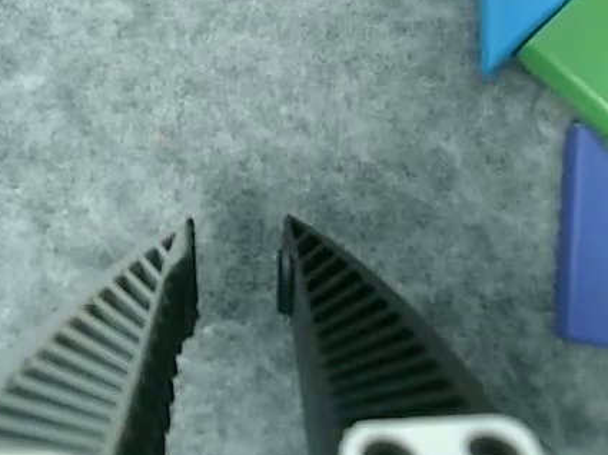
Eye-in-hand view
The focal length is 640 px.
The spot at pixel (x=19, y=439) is 70mm above the work surface.
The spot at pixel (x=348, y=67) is 0mm above the work surface.
